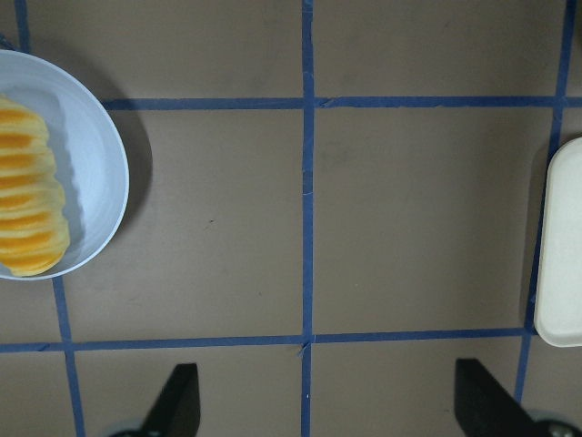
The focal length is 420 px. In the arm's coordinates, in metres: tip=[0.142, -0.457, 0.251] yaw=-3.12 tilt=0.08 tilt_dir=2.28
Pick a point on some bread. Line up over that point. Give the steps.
Bread: at (35, 241)
Going straight down, the gripper lands at: (291, 232)
Error right in the image ≈ -0.221 m
Error up in the image ≈ 0.009 m (as if seen from straight overhead; perspective puts the point's pixel below the landing spot)
Image right, in the arm's axes = (cos(yaw), sin(yaw)) = (cos(-3.12), sin(-3.12)) = (-1.000, -0.022)
Image up, in the arm's axes = (-sin(yaw), cos(yaw)) = (0.022, -1.000)
Move = error right × image right + error up × image up = -0.221 × (-1.000, -0.022) + 0.009 × (0.022, -1.000) = (0.221, -0.004) m
New position = tip + move = (0.142, -0.457) + (0.221, -0.004) = (0.363, -0.461) m
Length of the move = √(0.221² + (-0.004)²) = 0.221 m
Lined up already (within 0.02 m)? 0.221 ≥ 0.02, so no
